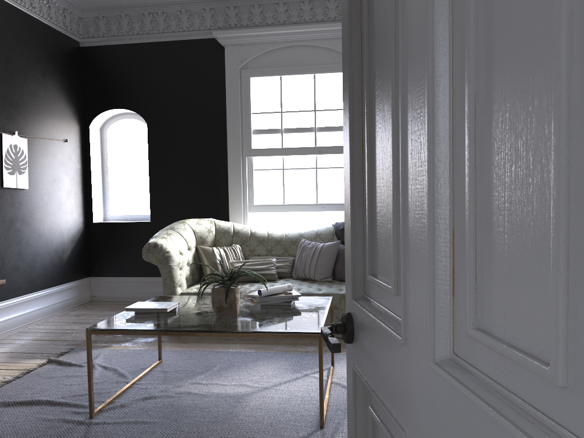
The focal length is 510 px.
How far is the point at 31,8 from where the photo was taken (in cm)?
580

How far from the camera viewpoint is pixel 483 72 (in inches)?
24.9

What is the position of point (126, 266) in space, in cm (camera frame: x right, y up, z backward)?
(-226, -51, -693)

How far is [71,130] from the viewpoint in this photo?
21.7ft

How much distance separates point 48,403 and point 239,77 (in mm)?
4485

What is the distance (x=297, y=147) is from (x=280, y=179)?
0.47 metres

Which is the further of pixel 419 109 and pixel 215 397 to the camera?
pixel 215 397

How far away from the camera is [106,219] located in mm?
7253

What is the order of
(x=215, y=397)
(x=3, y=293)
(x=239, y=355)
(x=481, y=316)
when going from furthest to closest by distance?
1. (x=3, y=293)
2. (x=239, y=355)
3. (x=215, y=397)
4. (x=481, y=316)

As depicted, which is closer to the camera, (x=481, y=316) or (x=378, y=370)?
(x=481, y=316)

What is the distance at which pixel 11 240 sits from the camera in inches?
215

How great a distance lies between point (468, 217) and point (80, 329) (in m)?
5.45

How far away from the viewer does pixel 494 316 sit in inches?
24.5

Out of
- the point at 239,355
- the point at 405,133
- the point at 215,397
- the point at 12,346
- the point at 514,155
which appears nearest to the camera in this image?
the point at 514,155

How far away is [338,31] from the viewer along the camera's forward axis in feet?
20.2

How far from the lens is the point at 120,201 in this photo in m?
7.25

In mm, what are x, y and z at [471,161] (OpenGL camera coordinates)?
(232, 87, -652)

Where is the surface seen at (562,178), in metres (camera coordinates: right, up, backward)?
(0.25, 0.05, -0.48)

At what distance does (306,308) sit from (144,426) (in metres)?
1.28

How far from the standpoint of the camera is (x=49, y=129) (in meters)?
6.15

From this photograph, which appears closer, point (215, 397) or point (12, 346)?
point (215, 397)

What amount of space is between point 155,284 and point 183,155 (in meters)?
1.79

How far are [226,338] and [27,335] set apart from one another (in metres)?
2.09
